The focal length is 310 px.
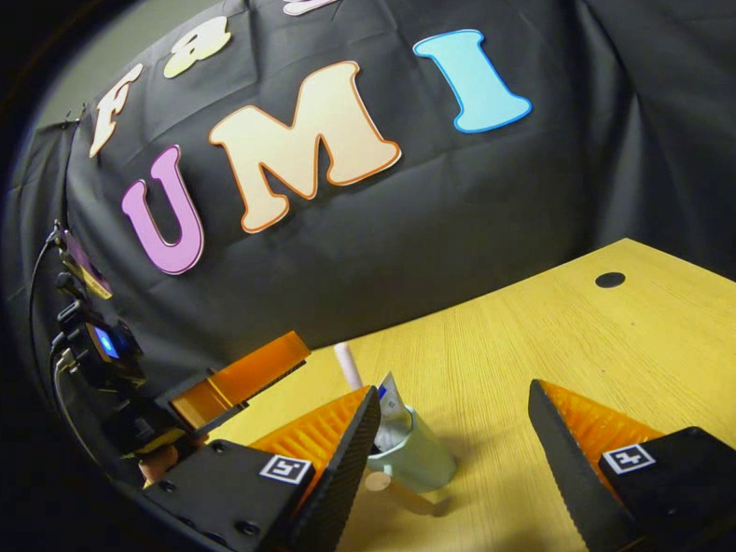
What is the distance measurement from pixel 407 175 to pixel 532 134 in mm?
268

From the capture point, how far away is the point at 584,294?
1.280 feet

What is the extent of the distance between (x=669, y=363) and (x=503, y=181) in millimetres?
461

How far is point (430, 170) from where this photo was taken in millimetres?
517

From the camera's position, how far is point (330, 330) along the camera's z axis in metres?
0.677

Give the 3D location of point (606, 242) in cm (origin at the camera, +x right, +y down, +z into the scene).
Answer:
(53.2, -8.3, 51.5)

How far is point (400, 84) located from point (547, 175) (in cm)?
36.3

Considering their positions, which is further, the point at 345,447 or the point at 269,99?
the point at 269,99

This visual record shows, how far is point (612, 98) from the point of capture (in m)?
0.379

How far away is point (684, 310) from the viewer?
0.213 m

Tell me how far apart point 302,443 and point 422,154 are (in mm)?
540

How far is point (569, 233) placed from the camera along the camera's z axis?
1.721 ft

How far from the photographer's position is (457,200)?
20.86 inches

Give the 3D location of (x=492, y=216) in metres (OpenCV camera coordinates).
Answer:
(0.237, -0.132, 0.534)

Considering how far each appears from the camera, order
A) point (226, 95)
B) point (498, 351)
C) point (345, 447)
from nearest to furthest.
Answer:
point (345, 447) → point (498, 351) → point (226, 95)

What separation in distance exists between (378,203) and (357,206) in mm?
40

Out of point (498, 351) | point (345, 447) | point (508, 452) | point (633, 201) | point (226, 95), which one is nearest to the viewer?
point (345, 447)

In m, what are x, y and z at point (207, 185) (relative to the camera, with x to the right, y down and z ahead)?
(-0.375, -0.215, 0.574)

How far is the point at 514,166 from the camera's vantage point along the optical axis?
0.488 metres

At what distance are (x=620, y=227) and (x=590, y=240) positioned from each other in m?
0.090

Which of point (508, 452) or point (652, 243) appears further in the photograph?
point (652, 243)

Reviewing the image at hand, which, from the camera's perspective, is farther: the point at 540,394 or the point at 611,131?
the point at 611,131

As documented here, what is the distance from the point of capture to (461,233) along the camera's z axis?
1.819ft
